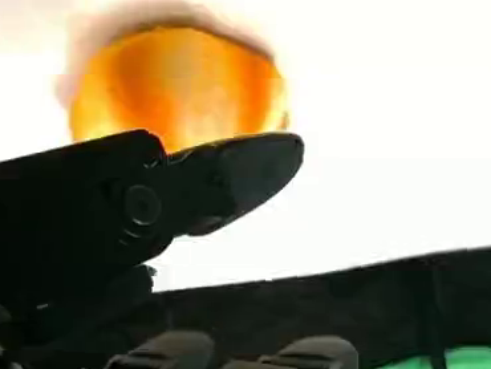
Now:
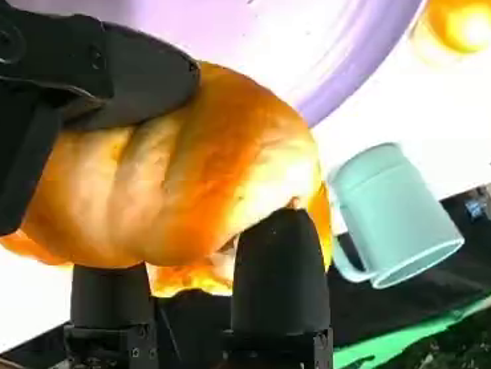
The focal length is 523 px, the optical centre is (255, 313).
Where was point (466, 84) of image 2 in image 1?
out of view
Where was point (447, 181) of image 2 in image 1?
out of view
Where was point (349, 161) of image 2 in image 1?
out of view
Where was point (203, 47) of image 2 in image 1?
out of view
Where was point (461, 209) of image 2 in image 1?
out of view
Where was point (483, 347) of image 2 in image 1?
out of view
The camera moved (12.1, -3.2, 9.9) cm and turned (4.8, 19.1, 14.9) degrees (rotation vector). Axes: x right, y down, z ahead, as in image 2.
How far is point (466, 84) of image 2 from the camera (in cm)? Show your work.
In image 1: out of view, so can't triangulate
Estimated depth ≈ 37.8 cm
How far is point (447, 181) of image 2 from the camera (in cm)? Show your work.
In image 1: out of view, so can't triangulate
Estimated depth ≈ 58.2 cm
